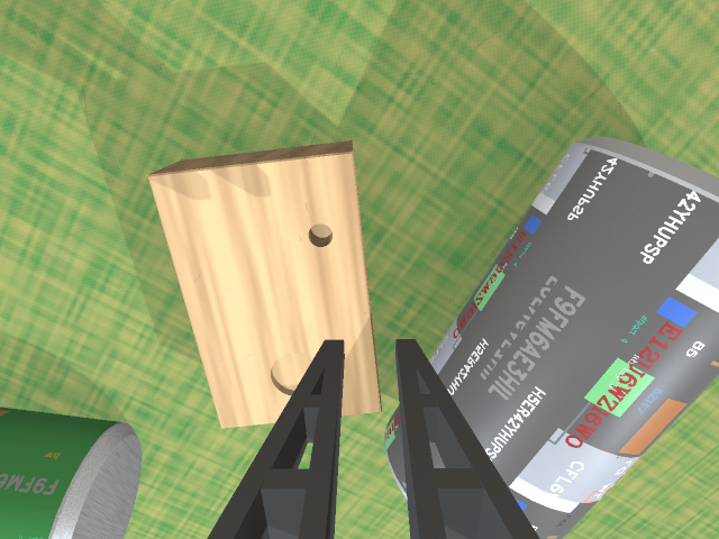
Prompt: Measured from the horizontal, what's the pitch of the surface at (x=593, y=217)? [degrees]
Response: 63

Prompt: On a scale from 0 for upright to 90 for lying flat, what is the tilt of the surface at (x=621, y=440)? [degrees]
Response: 83

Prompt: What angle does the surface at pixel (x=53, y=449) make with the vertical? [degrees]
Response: 4

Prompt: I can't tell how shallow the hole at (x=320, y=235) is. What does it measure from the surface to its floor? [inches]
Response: 0.4

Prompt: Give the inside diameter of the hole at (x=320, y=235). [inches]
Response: 0.3

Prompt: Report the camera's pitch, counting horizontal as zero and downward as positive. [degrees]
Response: 68

